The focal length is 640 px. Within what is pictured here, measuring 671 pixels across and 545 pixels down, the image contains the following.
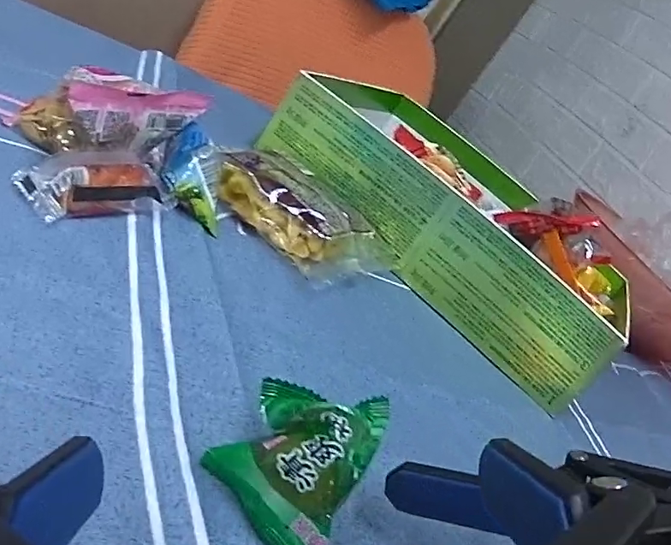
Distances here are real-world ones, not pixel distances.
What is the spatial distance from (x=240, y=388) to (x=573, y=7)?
3.651 ft

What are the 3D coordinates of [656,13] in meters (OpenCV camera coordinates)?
(0.540, -0.434, 0.903)

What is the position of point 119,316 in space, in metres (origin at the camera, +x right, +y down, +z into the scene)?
(-0.080, 0.016, 0.227)

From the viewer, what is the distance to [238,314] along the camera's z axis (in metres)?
0.275

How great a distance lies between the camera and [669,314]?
1.803 feet

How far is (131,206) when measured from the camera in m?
0.284

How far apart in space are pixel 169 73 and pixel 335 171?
16.3 cm

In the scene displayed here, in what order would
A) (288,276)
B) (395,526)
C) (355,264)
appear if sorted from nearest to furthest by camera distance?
(395,526)
(288,276)
(355,264)

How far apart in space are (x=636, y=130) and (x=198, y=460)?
0.908 meters

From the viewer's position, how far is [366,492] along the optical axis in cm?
23.0

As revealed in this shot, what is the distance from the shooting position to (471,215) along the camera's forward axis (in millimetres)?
381

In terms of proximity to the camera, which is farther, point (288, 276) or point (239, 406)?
point (288, 276)

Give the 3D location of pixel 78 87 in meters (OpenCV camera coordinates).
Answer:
(-0.106, -0.078, 0.243)

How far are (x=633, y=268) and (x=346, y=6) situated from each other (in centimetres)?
49.5

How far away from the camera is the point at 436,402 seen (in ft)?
1.030

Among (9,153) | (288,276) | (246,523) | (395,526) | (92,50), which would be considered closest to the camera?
(246,523)

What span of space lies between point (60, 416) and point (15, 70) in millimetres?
254

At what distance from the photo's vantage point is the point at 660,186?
0.834 metres

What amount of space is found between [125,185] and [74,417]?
0.126 meters

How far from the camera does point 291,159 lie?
39.6 centimetres

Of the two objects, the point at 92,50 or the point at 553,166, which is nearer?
the point at 92,50

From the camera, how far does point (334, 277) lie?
0.349 meters
